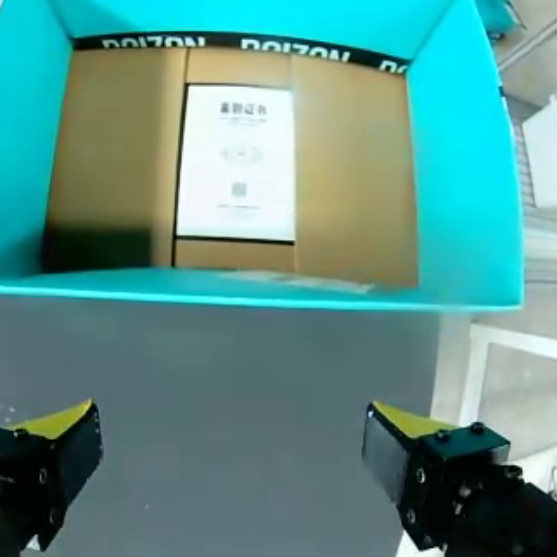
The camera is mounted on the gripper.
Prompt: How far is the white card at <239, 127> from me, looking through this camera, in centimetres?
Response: 34.9 cm.

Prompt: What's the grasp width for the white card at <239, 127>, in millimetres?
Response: 114 mm.

